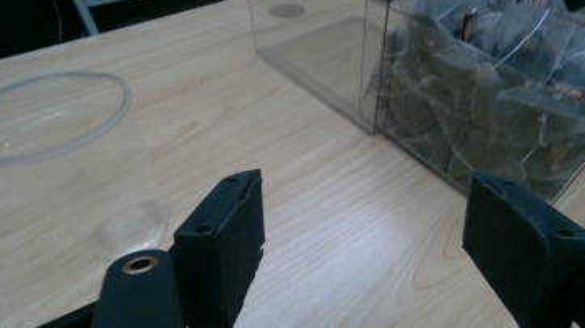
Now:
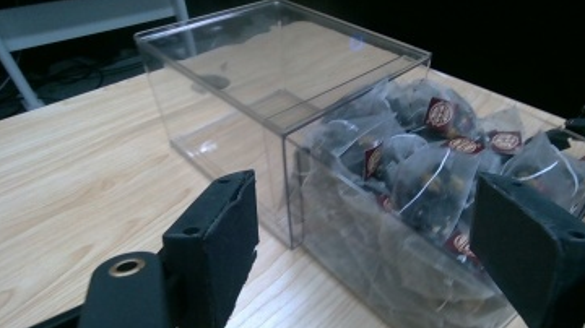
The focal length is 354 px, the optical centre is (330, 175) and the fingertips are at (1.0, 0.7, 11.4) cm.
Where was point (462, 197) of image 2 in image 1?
[555, 59]
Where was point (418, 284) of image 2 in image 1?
[507, 135]
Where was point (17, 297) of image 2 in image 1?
[142, 153]
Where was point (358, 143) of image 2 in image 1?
[457, 10]
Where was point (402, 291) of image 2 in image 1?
[487, 149]
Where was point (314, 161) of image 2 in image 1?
[409, 38]
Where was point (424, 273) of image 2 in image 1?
[517, 118]
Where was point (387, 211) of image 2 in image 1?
[485, 63]
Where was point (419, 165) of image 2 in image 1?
[515, 26]
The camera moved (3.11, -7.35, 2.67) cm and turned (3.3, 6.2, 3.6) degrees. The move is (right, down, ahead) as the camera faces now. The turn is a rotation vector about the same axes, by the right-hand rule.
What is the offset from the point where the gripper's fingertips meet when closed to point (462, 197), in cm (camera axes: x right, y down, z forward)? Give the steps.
Match in image 1: (555, 59)
Lens distortion: small
Without the rotation = (555, 59) rotated by (-3.3, -6.2, -3.6) degrees = (495, 76)
Disparity in y = 76 − 197 = -121 px
Pixels from centre = 76 − 175 = -99 px
Depth = (focal length × move down − pixels from centre × move ahead) / disparity = (354 × (-7.35) − (-99) × 2.67) / (-121) = (-2601.9 − (-264.33)) / (-121) = -2337.57 / (-121) = 19.3 cm
Right of the camera = (x − centre x) × depth / focal length = (462 − 330) × 19.3 / 354 = 7.2 cm
Down from the camera = (y − centre y) × depth / focal length = (197 − 175) × 19.3 / 354 = 1.2 cm
Offset = (right, down, depth) − fingertips = (7.2, 1.2, 19.3) − (1.0, 0.7, 11.4) = (6.2, 0.5, 7.9) cm
Would closing now pinch that exact spot? no
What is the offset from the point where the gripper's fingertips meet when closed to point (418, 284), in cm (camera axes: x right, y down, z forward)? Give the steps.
Match in image 1: (507, 135)
Lens distortion: small
Without the rotation = (507, 135) rotated by (-3.3, -6.2, -3.6) degrees = (459, 148)
Disparity in y = 148 − 284 = -136 px
Pixels from centre = 148 − 175 = -27 px
Depth = (focal length × move down − pixels from centre × move ahead) / disparity = (354 × (-7.35) − (-27) × 2.67) / (-136) = (-2601.9 − (-72.09)) / (-136) = -2529.81 / (-136) = 18.6 cm
Right of the camera = (x − centre x) × depth / focal length = (418 − 330) × 18.6 / 354 = 4.6 cm
Down from the camera = (y − centre y) × depth / focal length = (284 − 175) × 18.6 / 354 = 5.7 cm
Offset = (right, down, depth) − fingertips = (4.6, 5.7, 18.6) − (1.0, 0.7, 11.4) = (3.6, 5.0, 7.2) cm
Would closing now pinch that exact spot? no
